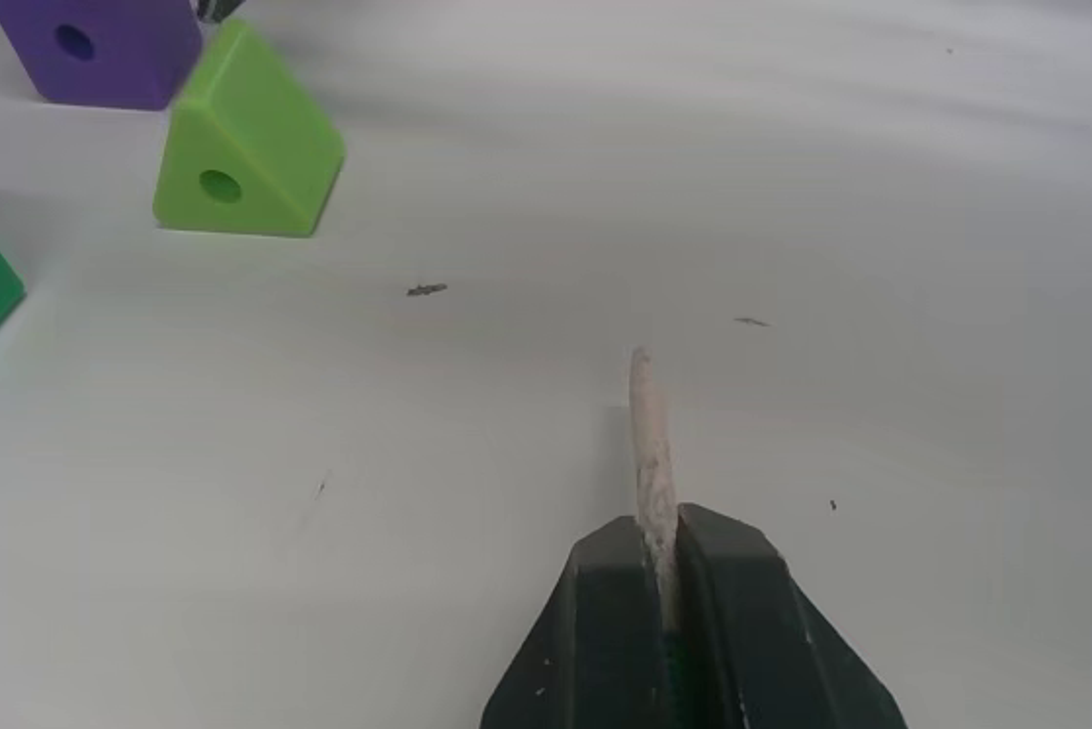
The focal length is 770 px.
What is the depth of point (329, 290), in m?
0.14
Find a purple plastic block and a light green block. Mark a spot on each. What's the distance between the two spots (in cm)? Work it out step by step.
Purple plastic block: pixel (102, 53), depth ≈ 16.2 cm
Light green block: pixel (252, 151), depth ≈ 13.7 cm
Offset across the image ≈ 5.4 cm
Depth offset = 16.2 - 13.7 = 2.5 cm
Distance = √(offset across the image² + depth offset²) = √(5.4² + 2.5²) = 6.0 cm
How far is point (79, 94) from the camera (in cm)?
16.9
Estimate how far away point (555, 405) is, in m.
0.13
